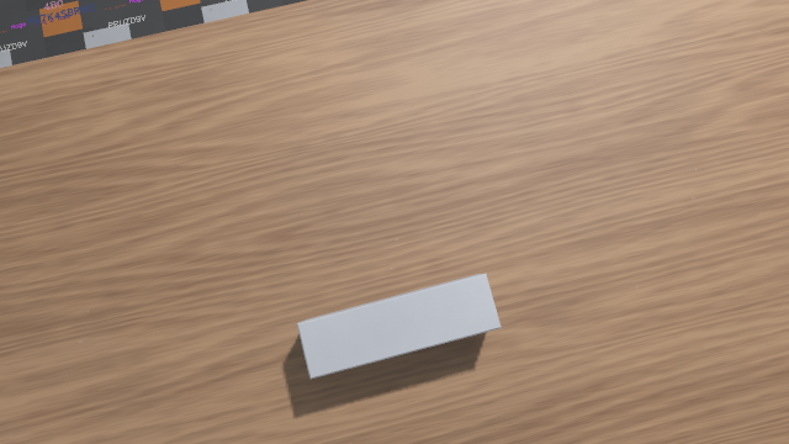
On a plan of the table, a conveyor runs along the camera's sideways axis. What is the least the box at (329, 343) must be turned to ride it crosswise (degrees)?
75 degrees
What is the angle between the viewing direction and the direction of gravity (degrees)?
6 degrees
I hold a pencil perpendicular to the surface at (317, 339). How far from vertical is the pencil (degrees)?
0 degrees
